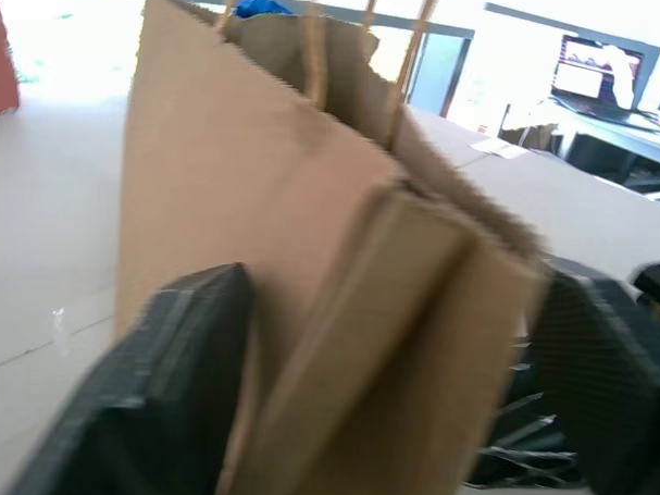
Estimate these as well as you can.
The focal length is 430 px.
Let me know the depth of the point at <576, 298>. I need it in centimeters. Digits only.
7
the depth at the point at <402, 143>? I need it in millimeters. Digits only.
83
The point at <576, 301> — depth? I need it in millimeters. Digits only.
70
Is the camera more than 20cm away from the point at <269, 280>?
No.
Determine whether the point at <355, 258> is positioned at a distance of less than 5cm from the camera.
No.
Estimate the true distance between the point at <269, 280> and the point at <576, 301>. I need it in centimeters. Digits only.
6
